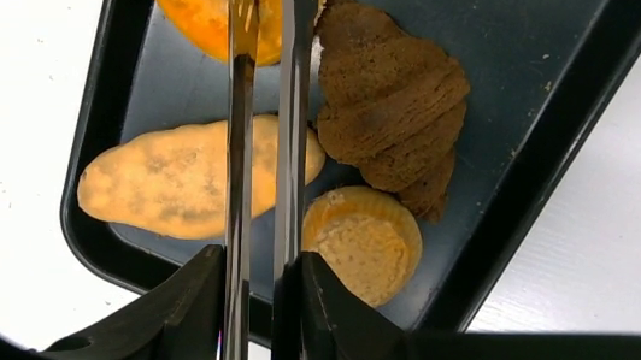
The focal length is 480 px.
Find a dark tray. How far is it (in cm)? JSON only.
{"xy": [546, 1], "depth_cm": 21.9}
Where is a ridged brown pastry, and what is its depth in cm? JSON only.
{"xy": [390, 119], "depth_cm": 20.0}
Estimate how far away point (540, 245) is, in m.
0.260
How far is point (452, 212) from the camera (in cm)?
26.0
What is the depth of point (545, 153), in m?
0.230
